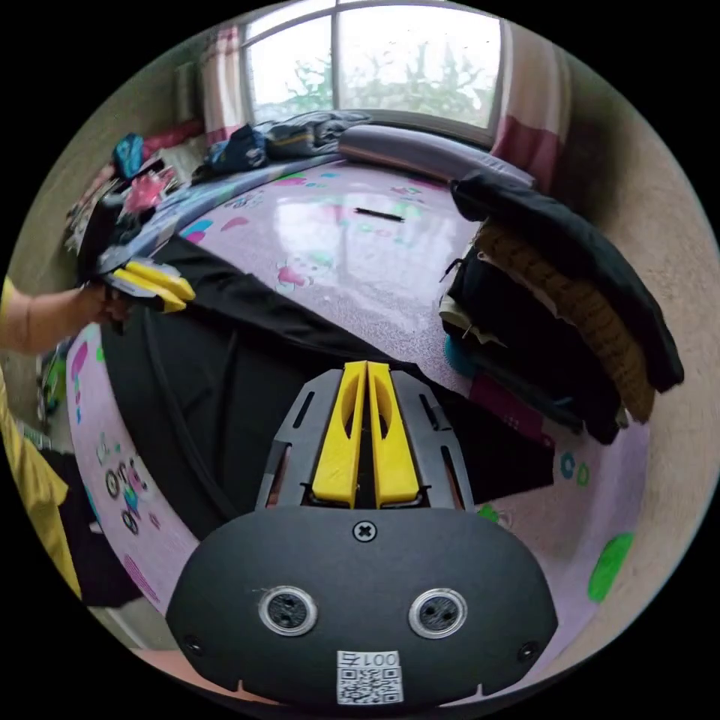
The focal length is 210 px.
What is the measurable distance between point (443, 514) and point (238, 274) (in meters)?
0.471

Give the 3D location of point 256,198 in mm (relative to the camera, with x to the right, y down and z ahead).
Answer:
(-406, -635, 582)

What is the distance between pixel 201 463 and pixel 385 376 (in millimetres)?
284

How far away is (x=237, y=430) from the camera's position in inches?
9.62

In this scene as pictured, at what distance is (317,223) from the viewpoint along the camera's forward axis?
1.531 feet

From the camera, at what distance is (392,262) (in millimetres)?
397

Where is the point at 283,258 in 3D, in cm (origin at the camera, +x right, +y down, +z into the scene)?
(-16.9, -22.8, 39.2)

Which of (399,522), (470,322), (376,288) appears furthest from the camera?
(376,288)

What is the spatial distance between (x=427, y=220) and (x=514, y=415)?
55.7 centimetres

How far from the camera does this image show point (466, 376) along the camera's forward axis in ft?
0.934

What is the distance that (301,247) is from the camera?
412mm

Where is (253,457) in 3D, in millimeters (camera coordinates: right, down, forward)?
(-140, 115, 232)

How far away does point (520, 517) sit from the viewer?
198mm

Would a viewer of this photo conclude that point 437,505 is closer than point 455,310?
Yes

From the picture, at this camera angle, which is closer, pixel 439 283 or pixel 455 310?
pixel 455 310

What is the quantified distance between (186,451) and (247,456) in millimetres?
102

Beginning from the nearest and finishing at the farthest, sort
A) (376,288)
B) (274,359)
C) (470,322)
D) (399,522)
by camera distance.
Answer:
(399,522), (470,322), (274,359), (376,288)

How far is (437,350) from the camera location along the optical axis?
0.303 metres

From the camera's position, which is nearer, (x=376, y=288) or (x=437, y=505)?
(x=437, y=505)

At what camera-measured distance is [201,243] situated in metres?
0.445

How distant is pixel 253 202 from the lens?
0.564 meters

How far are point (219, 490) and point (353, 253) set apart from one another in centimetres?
47.4

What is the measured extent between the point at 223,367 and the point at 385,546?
0.328 m
